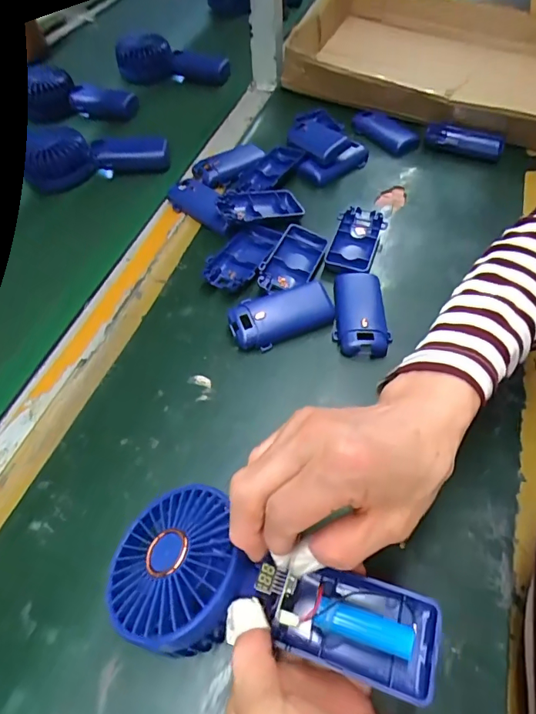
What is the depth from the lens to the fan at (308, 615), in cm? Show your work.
Edge pixels: (112, 559), (441, 626)
Real span across the line of sight ≈ 17.3 cm
Span in pixels = √((441 − 112)² + (626 − 559)²) = 336 px
Focal length ≈ 450 px
Distance = focal length × real span / span in pixels = 450 × 17.3 / 336 = 23.2 cm
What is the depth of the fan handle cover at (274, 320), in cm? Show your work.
Edge pixels: (231, 335), (330, 298)
Real span across the line of sight ≈ 9.6 cm
Span in pixels = √((330 − 231)² + (335 − 298)²) = 106 px
Distance = focal length × real span / span in pixels = 450 × 9.6 / 106 = 40.8 cm
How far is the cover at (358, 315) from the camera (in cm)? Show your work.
Edge pixels: (370, 273), (370, 358)
Real span across the line of sight ≈ 7.7 cm
Span in pixels = 358 − 273 = 85 px
Distance = focal length × real span / span in pixels = 450 × 7.7 / 85 = 40.8 cm
